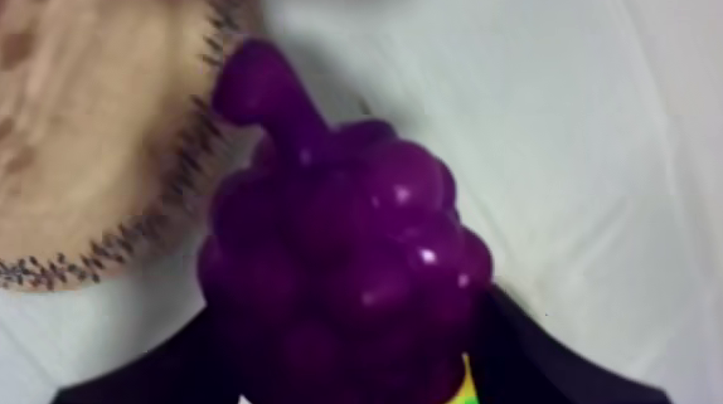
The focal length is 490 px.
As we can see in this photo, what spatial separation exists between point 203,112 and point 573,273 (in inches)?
12.26

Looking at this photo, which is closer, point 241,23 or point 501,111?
point 241,23

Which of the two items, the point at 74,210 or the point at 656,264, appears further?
the point at 656,264

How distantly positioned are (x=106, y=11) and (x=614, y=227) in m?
0.419

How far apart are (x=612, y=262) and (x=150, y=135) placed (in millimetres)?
379

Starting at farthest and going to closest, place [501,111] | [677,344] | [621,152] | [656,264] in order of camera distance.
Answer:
[677,344]
[656,264]
[621,152]
[501,111]

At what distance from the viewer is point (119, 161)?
276mm

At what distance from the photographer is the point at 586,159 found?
361 millimetres

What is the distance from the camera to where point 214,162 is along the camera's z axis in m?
0.284

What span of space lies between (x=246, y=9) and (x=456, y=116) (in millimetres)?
156

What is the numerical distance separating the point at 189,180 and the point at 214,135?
3.1 cm

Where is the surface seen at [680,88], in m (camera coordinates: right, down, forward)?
(0.291, -0.103, 0.369)

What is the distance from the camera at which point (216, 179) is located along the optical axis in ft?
0.937

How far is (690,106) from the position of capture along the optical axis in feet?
1.231

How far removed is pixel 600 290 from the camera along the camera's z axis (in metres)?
0.392

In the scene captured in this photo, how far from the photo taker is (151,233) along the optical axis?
284mm

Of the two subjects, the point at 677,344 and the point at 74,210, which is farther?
the point at 677,344

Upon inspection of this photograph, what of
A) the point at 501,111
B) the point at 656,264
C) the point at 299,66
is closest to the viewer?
the point at 299,66

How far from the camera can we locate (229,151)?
0.935 feet

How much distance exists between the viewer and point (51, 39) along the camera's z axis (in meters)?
0.252

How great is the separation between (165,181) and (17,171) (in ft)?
0.352

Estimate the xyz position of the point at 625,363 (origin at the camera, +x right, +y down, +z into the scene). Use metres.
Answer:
(0.266, 0.165, 0.425)

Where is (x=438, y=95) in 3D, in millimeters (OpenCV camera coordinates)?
(52, -72, 321)
